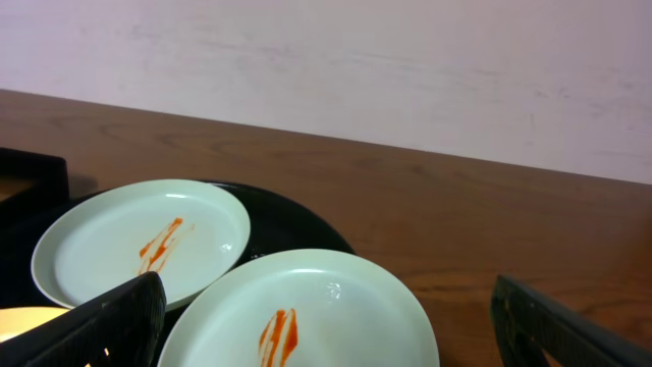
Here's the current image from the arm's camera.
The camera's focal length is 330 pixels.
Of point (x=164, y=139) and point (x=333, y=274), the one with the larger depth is point (x=164, y=139).
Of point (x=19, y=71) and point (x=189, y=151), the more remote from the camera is point (x=19, y=71).
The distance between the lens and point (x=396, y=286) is 27.3cm.
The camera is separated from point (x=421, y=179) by 51.8cm.
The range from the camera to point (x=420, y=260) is 35.9cm.
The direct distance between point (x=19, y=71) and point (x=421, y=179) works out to 77.2cm.
